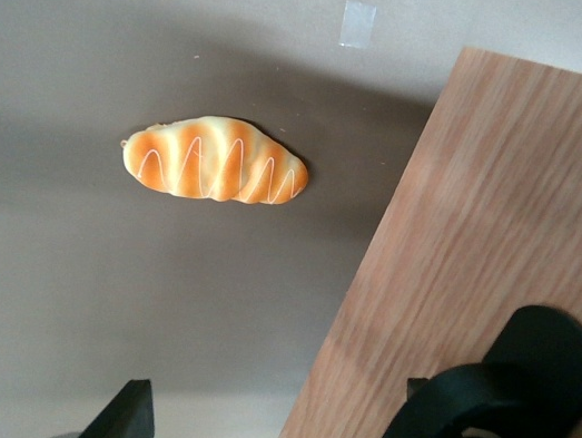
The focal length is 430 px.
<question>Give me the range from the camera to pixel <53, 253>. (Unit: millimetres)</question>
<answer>344</answer>
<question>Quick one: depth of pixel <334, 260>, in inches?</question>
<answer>16.4</answer>
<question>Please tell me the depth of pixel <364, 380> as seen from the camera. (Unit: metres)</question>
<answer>0.180</answer>
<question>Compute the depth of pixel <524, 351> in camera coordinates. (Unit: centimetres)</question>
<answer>11.9</answer>
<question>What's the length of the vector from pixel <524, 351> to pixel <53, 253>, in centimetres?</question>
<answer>33.8</answer>
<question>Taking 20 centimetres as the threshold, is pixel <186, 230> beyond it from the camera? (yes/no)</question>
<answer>yes</answer>
